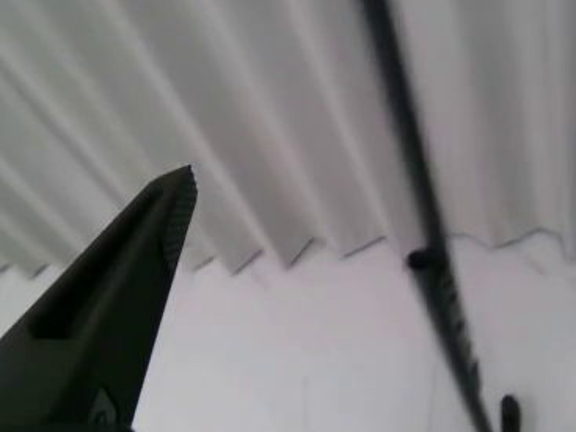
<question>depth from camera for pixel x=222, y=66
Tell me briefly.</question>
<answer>Looks like 43.8 inches.</answer>
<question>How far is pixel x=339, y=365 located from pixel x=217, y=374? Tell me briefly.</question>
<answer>Approximately 13.0 inches.</answer>
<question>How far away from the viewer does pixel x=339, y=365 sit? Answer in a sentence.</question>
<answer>I'd say 48.3 inches.</answer>
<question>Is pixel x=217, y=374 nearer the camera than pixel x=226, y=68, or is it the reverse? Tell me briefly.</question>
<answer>Closer: pixel x=226, y=68</answer>
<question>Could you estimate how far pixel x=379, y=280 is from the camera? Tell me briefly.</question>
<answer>Looks like 52.6 inches.</answer>
